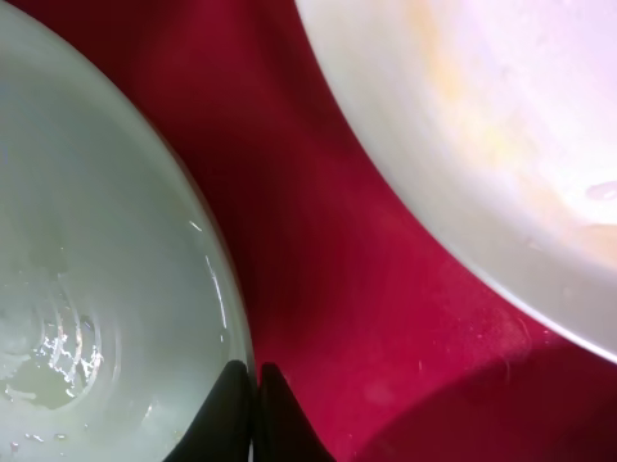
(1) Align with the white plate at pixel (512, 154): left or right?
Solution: Right.
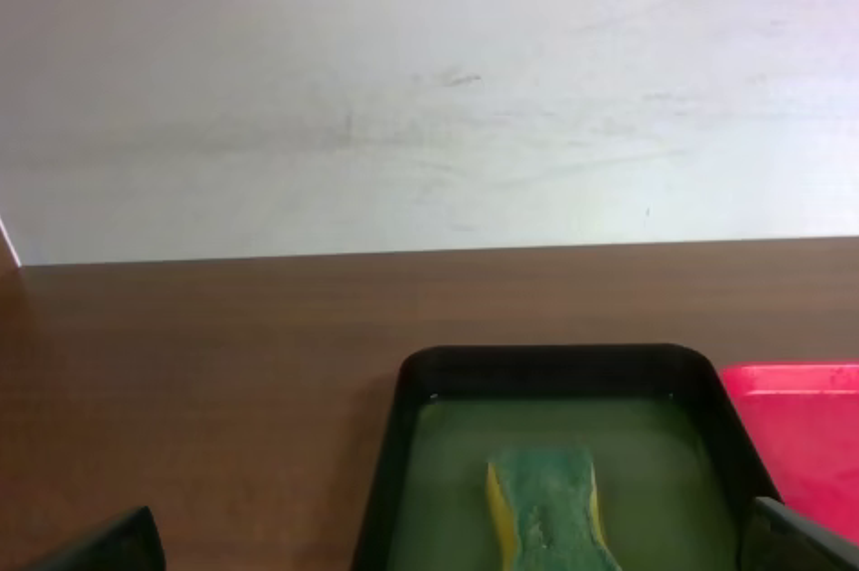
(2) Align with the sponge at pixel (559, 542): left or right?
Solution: Right.
